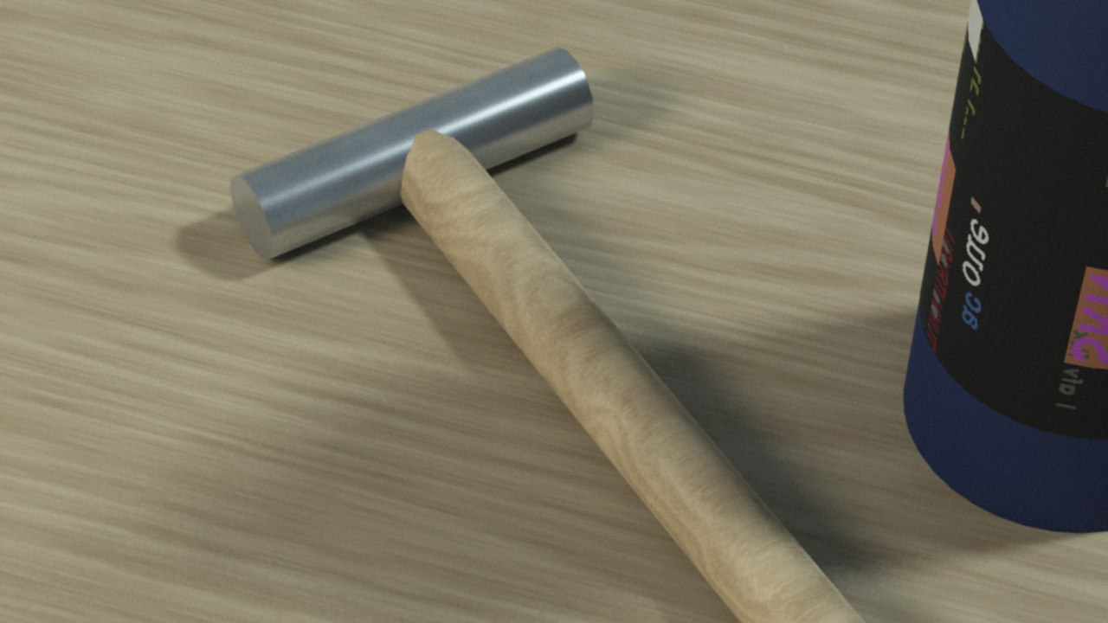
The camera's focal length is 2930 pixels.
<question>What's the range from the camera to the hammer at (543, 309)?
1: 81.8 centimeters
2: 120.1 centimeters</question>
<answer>1</answer>
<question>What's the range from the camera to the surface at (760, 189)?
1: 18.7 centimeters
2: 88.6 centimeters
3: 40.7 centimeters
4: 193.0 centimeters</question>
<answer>2</answer>
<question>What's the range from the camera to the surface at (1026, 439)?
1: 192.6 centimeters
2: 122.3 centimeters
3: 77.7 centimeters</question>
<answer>3</answer>
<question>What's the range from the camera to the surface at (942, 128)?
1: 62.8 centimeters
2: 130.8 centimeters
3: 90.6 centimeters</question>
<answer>3</answer>
